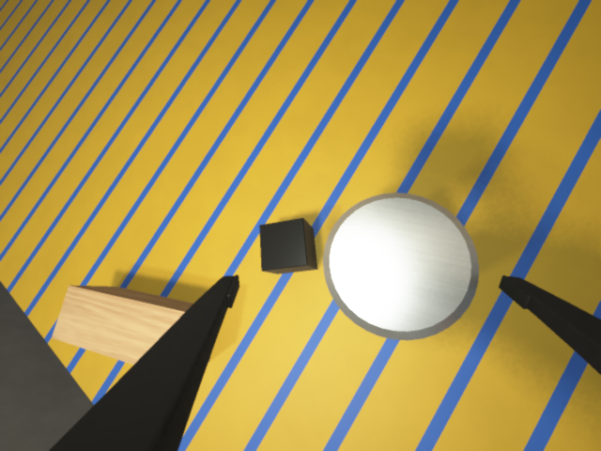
Query: Compute the depth difference, the cube at (287,246) minus the can at (401,266).
Result: 4.1 inches.
Query: Which is closer to where the photo was taken from, the block at (115,320) or pixel (500,326)?
Result: Pixel (500,326).
Query: Any idea how far the cube at (287,246) is from the can at (401,266)?
Result: 4.6 inches.
Query: Pick the farther one: pixel (125,135) or pixel (319,195).
Result: Pixel (125,135).
Query: Depth estimate for pixel (71,354), please.
Result: 11.8 inches.
Query: Estimate the camera's range to pixel (105,312).
Result: 9.4 inches.
Query: Camera distance of pixel (100,338)?
Result: 9.2 inches.
